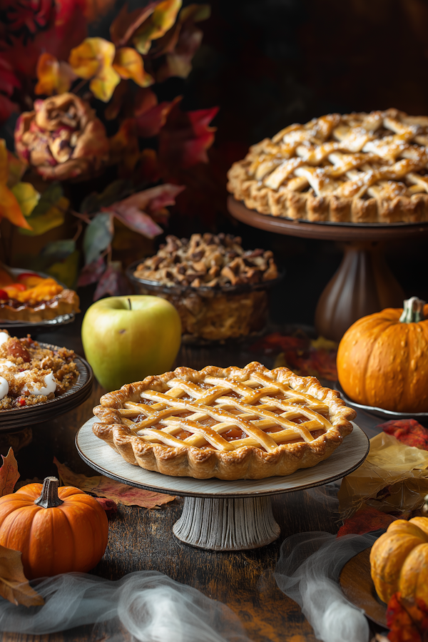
Query: The lattice apple pie at (223, 421) length (cm)?
Result: 19.8 centimeters
Query: how long is the white ceramic cake stand at (219, 496) actually, not in the image
In cm, please.
Result: 20.9 centimeters
